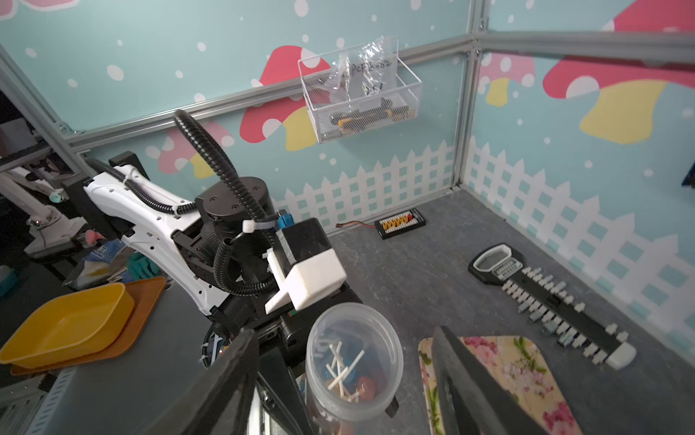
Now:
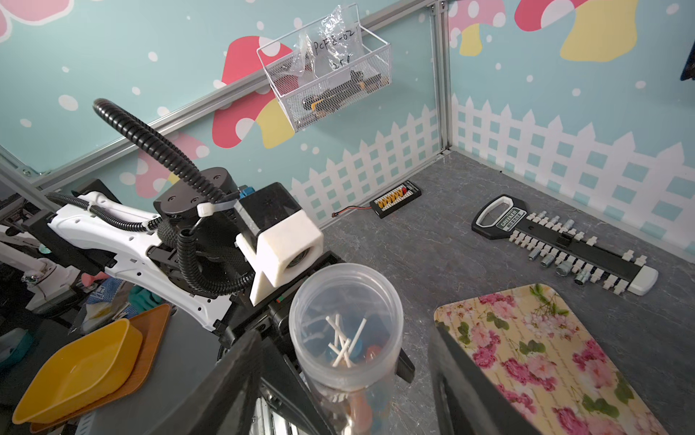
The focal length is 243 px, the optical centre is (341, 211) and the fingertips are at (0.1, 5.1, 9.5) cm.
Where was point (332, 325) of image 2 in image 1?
[333, 351]
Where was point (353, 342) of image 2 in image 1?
[349, 370]
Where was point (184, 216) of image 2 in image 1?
[224, 219]
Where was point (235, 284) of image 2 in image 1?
[252, 288]
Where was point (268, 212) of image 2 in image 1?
[304, 245]
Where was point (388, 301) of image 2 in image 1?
[392, 349]
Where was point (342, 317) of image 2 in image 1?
[342, 344]
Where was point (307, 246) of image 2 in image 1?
[332, 283]
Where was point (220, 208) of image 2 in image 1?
[261, 227]
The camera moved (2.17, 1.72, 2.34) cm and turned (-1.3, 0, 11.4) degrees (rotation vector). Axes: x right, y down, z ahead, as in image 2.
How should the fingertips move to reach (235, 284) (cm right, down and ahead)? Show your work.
Match in image 1: (252, 288)
Lens distortion: small
Corrected for the turn = (252, 288) rotated by (1.3, 0, -11.4) degrees = (269, 298)
Parallax in x = 269 - 235 = 34 px
Pixels from centre = 269 - 341 = -72 px
Depth = (focal length × move right - pixels from centre × move ahead) / parallax = (243 × 2.17 - (-72) × 2.34) / 34 = (527.31 - (-168.48)) / 34 = 695.79 / 34 = 20.5 cm
Right of the camera ≈ -8.9 cm
Down from the camera ≈ 5.8 cm
Offset = (right, down, depth) - fingertips = (-8.9, 5.8, 20.5) - (0.1, 5.1, 9.5) = (-9.0, 0.7, 11.0) cm
Between the fingers? no
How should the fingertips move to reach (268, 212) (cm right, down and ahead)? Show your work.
Match in image 1: (304, 245)
Lens distortion: small
Corrected for the turn = (304, 245) rotated by (1.3, 0, -11.4) degrees = (311, 246)
Parallax in x = 311 - 268 = 43 px
Pixels from centre = 311 - 341 = -30 px
Depth = (focal length × move right - pixels from centre × move ahead) / parallax = (243 × 2.17 - (-30) × 2.34) / 43 = (527.31 - (-70.2)) / 43 = 597.51 / 43 = 13.9 cm
Right of the camera = (x - centre x) × depth / focal length = (268 - 341) × 13.9 / 243 = -4.2 cm
Down from the camera = (y - centre y) × depth / focal length = (212 - 211) × 13.9 / 243 = 0.1 cm
Offset = (right, down, depth) - fingertips = (-4.2, 0.1, 13.9) - (0.1, 5.1, 9.5) = (-4.3, -5.0, 4.4) cm
Between the fingers? no
